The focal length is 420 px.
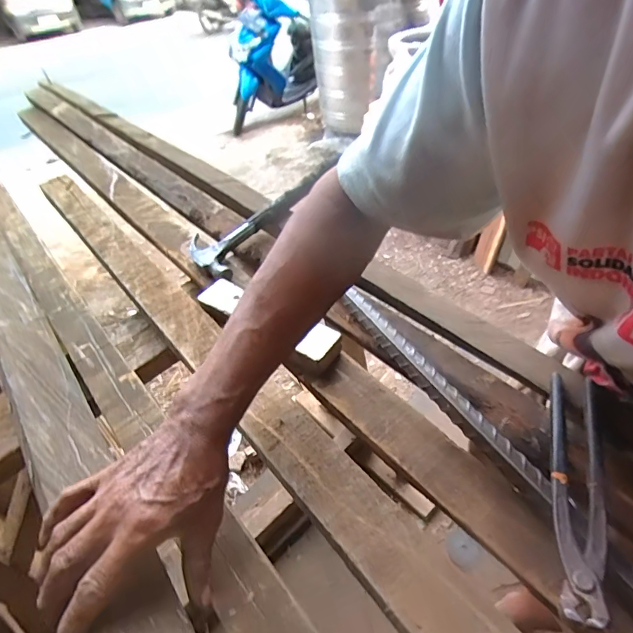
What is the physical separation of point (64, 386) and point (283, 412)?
24.6 cm

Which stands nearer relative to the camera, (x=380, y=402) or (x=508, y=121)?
(x=508, y=121)

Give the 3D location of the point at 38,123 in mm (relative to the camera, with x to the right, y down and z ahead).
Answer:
(-740, -516, 1126)

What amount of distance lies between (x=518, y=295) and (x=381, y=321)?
1408 mm

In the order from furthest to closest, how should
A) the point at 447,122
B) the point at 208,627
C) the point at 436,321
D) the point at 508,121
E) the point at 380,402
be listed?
the point at 436,321 > the point at 380,402 > the point at 208,627 > the point at 447,122 > the point at 508,121

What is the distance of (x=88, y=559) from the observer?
29.9 cm

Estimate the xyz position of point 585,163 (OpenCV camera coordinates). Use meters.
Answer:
(0.143, -0.081, 0.224)

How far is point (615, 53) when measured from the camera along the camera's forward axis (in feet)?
0.627

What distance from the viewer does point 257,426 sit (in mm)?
425

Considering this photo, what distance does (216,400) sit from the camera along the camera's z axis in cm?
34.9

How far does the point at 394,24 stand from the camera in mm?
2152

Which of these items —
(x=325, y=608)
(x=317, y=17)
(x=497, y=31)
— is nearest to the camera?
(x=497, y=31)

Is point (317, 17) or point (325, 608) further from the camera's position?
point (317, 17)

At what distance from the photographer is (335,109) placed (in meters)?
2.644

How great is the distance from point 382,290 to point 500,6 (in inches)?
14.82

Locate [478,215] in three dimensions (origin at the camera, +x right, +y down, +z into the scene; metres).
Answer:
(0.130, -0.082, 0.340)

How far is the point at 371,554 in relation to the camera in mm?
335

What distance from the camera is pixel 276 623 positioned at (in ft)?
1.096

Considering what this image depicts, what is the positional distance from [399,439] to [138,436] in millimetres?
277

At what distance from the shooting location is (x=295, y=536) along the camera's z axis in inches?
44.31

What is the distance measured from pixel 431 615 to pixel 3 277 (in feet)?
2.194

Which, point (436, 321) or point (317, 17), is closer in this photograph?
point (436, 321)

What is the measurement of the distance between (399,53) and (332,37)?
1.946 ft
